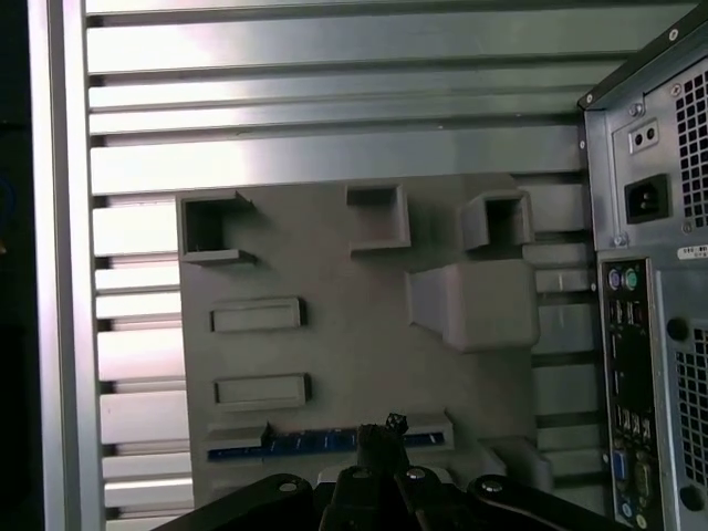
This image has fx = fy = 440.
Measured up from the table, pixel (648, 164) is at 3.9 cm.
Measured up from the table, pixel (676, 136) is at 6.1 cm.
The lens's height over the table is 27.9 cm.
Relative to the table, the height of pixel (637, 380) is 3.5 cm.
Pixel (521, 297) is 14.1 cm above the table.
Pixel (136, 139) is 0.0 cm above the table.
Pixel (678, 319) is 6.9 cm above the table.
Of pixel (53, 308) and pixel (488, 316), pixel (53, 308) is lower.
